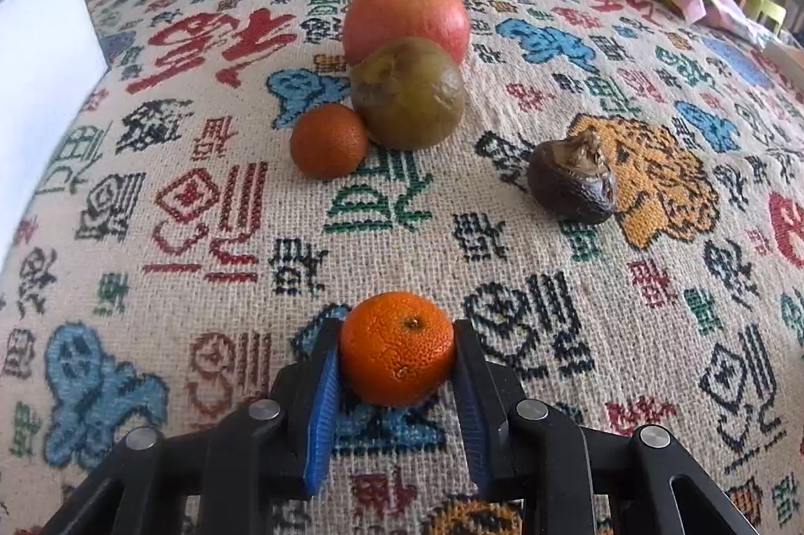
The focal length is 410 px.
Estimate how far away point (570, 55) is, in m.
0.258
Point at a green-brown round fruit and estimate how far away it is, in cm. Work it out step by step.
Pixel: (408, 92)
Edges: (363, 120), (458, 67)
Size in the image = sqrt((458 - 363)^2 + (120 - 67)^2) = 109 px
Physical size ≈ 4.5 cm
Distance from the camera = focal length * physical size / size in the image = 410 * 4.5 / 109 = 16.9 cm
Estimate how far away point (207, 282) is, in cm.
14.2
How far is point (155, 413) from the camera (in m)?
0.110
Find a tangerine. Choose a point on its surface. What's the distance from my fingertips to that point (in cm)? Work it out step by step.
Where the fingertips would meet: pixel (393, 333), depth ≈ 13.1 cm
Tangerine: pixel (397, 343), depth ≈ 10.2 cm
Ahead = object depth - fingertip depth = 10.2 - 13.1 = -2.9 cm
Right of the fingertips ≈ 0.1 cm
Down from the fingertips ≈ -0.5 cm
Distance = sqrt(ahead^2 + right^2 + down^2) = sqrt((-2.9)^2 + 0.1^2 + (-0.5)^2) = 2.9 cm
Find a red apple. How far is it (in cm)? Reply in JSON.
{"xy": [397, 4], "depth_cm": 18.0}
